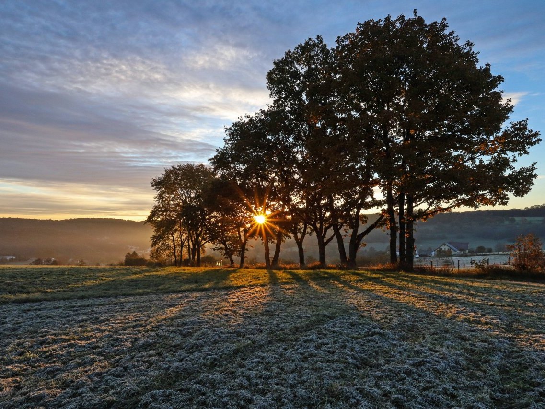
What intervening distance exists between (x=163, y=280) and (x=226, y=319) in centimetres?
1025

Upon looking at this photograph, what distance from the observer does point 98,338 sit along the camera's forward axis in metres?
5.85

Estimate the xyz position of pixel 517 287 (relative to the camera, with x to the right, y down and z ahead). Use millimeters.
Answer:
(9017, 3047, 11220)

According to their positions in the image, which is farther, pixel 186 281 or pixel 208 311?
pixel 186 281

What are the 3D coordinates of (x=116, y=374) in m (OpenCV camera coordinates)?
(-2.22, 2.43, 4.35)

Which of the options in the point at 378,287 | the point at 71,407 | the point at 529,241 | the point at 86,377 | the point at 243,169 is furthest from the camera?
the point at 243,169

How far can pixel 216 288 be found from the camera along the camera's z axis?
13.1m

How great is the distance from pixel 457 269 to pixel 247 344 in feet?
65.1

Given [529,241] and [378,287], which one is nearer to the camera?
[378,287]

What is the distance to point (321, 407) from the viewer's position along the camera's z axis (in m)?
3.46

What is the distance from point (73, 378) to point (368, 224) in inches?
1021

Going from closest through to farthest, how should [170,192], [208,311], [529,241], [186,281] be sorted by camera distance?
[208,311], [186,281], [529,241], [170,192]

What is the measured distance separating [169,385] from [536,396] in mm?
4470

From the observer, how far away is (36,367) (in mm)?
4727

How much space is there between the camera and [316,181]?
22128 mm

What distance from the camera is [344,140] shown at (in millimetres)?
20286

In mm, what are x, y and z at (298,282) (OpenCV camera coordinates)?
(1252, 3699, 14533)

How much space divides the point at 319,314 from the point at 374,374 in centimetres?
311

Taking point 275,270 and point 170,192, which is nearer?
point 275,270

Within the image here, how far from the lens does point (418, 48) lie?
1848cm

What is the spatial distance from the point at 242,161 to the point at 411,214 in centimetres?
1430

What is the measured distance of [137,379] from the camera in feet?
13.6

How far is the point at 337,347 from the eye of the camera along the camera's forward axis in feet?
16.8
